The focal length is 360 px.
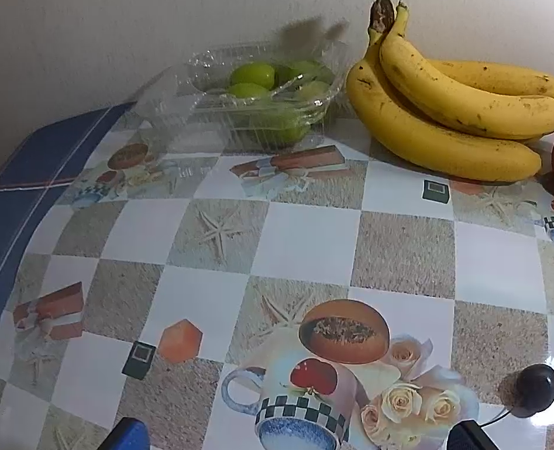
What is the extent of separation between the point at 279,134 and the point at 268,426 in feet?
0.740

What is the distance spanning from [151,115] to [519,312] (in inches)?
13.17

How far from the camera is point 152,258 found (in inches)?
10.36

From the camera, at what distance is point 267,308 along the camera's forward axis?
0.724 ft

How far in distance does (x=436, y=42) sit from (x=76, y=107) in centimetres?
49.9

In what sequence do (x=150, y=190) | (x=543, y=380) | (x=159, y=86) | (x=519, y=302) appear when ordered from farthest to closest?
1. (x=159, y=86)
2. (x=150, y=190)
3. (x=519, y=302)
4. (x=543, y=380)

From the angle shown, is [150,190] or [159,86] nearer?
[150,190]

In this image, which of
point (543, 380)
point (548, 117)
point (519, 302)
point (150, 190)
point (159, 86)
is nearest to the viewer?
point (543, 380)

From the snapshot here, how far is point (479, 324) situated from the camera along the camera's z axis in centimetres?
18.6

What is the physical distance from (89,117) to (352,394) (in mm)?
517

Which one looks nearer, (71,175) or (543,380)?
(543,380)

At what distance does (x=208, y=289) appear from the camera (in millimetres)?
237

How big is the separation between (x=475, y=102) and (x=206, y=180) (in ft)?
0.736

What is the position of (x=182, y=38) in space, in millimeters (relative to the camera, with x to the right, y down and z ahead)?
(-114, -235, 390)

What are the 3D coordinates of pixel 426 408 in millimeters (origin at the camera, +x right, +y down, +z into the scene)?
(82, 96, 163)

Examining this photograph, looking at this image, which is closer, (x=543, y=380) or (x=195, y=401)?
(x=543, y=380)

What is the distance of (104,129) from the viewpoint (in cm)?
43.4

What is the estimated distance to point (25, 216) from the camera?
1.188 ft

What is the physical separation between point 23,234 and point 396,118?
1.292ft

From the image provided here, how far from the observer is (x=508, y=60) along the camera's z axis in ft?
0.953

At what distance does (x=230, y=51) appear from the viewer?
380mm

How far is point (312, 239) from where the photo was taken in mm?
246

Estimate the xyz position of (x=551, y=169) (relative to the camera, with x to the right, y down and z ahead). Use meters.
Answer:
(0.248, -0.069, 0.261)
